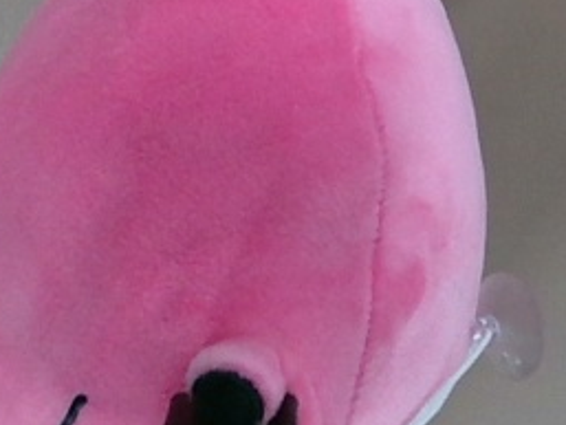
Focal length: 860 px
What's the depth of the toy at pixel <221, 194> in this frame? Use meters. 0.167 m.
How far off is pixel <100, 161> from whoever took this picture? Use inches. 6.9 in.
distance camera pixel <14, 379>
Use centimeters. 17.5 cm.
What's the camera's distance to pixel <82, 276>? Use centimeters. 17.2 cm.
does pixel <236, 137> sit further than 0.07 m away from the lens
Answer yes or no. Yes.
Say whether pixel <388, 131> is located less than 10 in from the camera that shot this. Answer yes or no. Yes.
